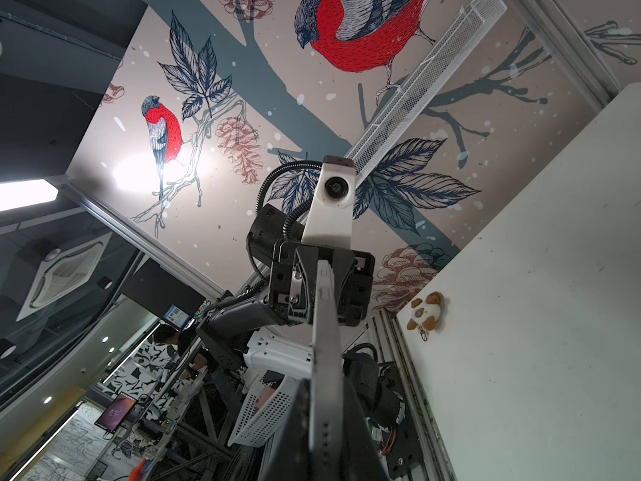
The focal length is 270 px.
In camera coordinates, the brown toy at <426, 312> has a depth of 600 millimetres.
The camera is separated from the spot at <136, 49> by 655 millimetres.
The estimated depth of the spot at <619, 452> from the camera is 276 millimetres.
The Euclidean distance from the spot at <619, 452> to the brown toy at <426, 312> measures 337 millimetres.
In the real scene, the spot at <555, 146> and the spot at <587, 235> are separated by 347 millimetres, point to point.
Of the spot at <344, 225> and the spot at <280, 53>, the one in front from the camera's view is the spot at <344, 225>.
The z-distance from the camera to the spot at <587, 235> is 438 millimetres.
